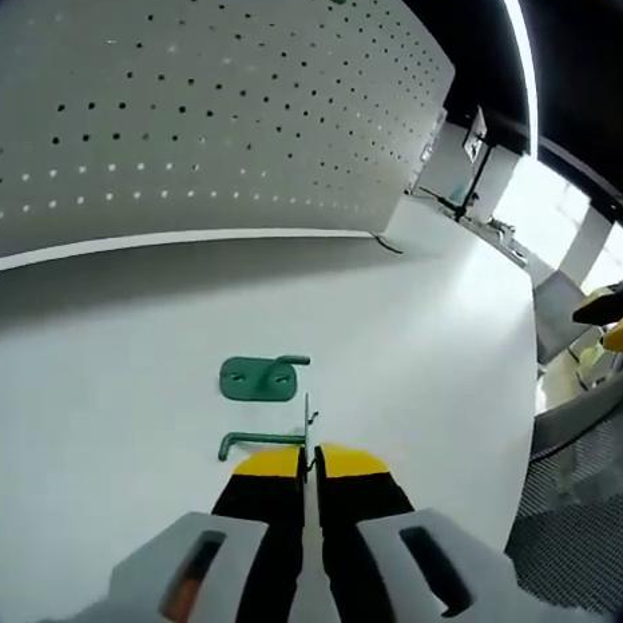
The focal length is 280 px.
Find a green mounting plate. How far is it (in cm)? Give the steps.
Position in the image: (262, 376)
Edges: (219, 379), (296, 379)
Size in pixels = 296 − 219 = 77 px
Physical size ≈ 4.4 cm
Distance from the camera = focal length × physical size ÷ size in pixels = 280 × 4.4 ÷ 77 = 16.0 cm
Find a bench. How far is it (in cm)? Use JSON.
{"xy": [76, 383], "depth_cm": 11.1}
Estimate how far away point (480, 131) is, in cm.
150.4
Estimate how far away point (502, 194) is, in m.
3.922
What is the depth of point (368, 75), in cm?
24.3
